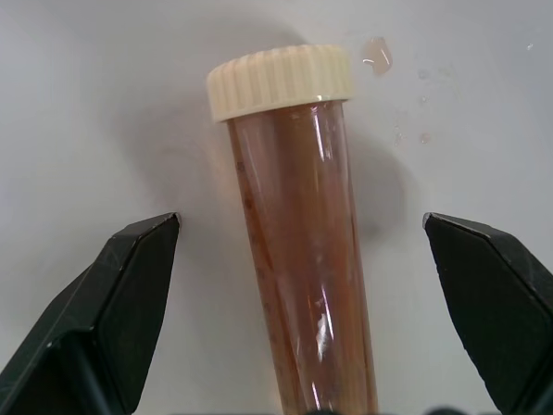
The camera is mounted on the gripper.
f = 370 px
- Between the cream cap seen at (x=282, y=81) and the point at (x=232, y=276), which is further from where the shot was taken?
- The point at (x=232, y=276)
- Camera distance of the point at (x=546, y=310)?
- 6.1 cm
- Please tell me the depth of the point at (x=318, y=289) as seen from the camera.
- 8.9 cm
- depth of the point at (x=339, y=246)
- 8.9 cm
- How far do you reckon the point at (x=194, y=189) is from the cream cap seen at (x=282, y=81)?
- 4.2 cm
